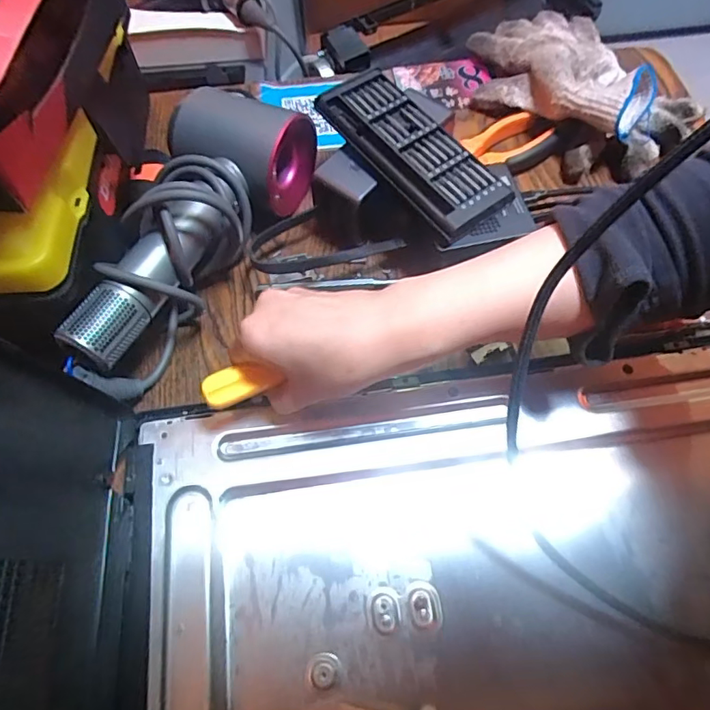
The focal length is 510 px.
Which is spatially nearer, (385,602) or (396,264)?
(385,602)

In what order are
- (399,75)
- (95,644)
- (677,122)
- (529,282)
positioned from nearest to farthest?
1. (529,282)
2. (95,644)
3. (677,122)
4. (399,75)

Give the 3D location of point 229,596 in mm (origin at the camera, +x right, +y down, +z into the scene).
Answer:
(-70, 135, 285)

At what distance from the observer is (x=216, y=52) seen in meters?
0.613

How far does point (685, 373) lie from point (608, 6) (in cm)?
149.4

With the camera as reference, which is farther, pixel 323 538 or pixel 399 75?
pixel 399 75

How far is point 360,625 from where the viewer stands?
0.917 ft

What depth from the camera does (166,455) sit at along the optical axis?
321 mm

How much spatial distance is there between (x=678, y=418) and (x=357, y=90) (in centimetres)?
32.7

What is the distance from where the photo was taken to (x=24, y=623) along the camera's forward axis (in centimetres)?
26.4

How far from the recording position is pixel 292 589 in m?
0.288

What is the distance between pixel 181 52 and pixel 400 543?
605 mm

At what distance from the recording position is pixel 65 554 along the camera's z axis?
0.280 metres

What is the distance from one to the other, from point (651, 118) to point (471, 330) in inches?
12.78

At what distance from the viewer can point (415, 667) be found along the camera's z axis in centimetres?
27.2

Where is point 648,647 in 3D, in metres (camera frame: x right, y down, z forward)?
(0.158, 0.158, 0.274)

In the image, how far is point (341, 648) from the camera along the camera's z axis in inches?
10.81

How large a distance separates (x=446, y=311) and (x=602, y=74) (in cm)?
33.9

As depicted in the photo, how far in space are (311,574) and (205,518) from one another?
0.071 m

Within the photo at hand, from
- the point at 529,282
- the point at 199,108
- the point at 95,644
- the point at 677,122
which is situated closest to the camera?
the point at 529,282

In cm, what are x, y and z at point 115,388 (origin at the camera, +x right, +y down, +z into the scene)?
(-15.6, 2.2, 33.1)

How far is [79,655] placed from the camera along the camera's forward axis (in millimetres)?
273

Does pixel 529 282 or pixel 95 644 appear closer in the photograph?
pixel 529 282
